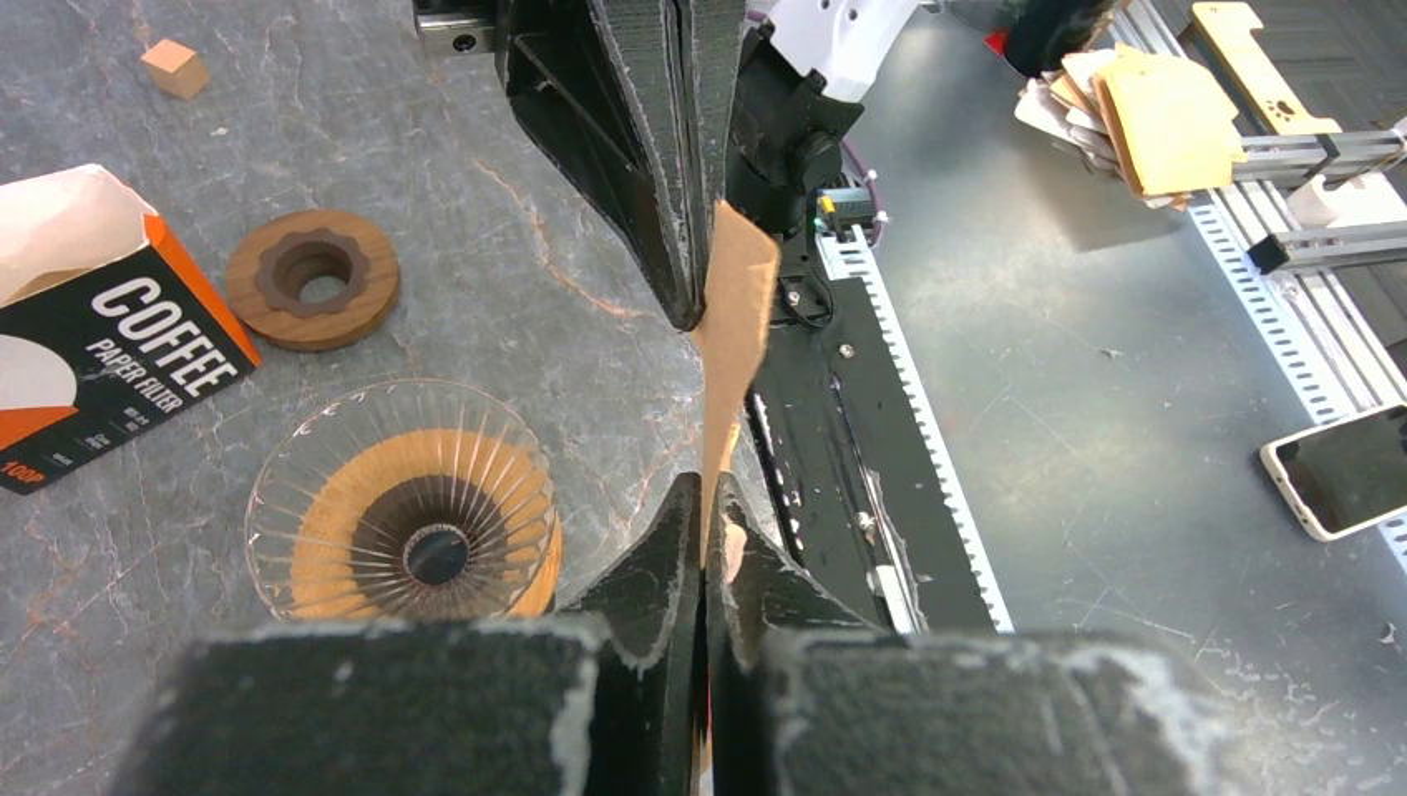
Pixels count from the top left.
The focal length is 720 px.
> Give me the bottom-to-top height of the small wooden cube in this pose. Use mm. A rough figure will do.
26 mm
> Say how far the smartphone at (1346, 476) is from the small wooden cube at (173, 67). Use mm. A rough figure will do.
914 mm
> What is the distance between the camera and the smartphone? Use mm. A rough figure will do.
545 mm
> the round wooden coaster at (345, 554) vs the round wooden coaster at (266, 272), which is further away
the round wooden coaster at (266, 272)
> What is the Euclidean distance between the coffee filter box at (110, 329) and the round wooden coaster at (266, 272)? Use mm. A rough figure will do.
108 mm
